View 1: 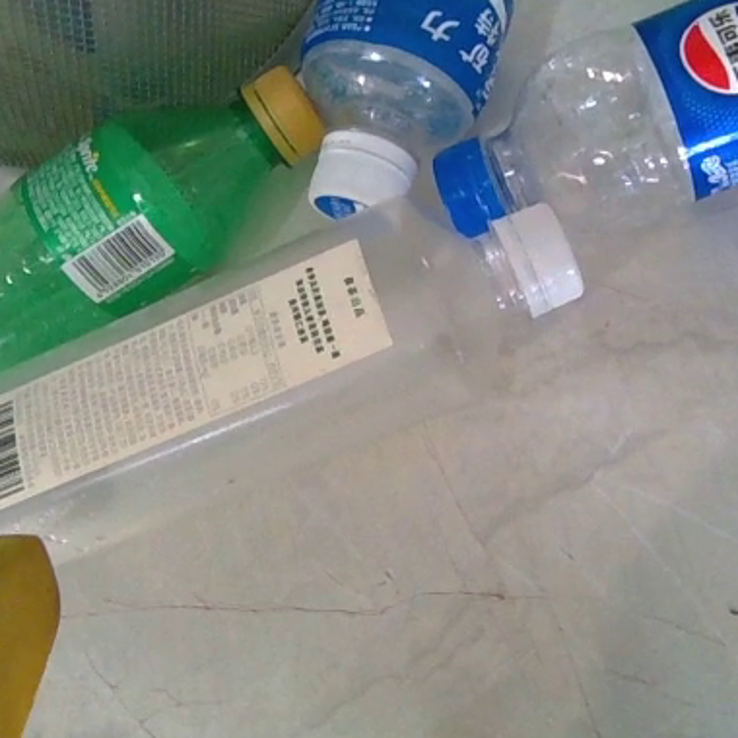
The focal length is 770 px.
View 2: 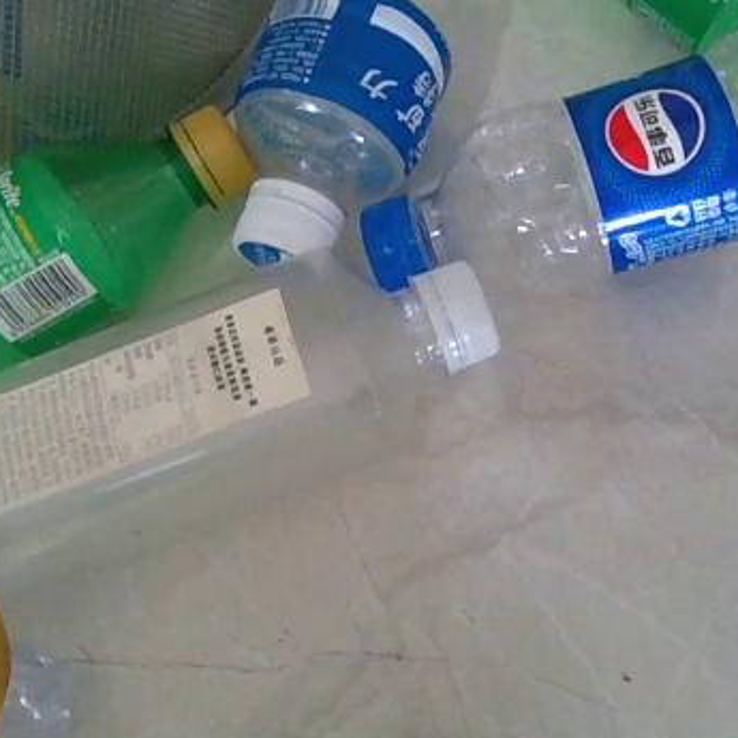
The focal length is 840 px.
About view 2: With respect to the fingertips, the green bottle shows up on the left side of the frame.
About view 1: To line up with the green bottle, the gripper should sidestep left.
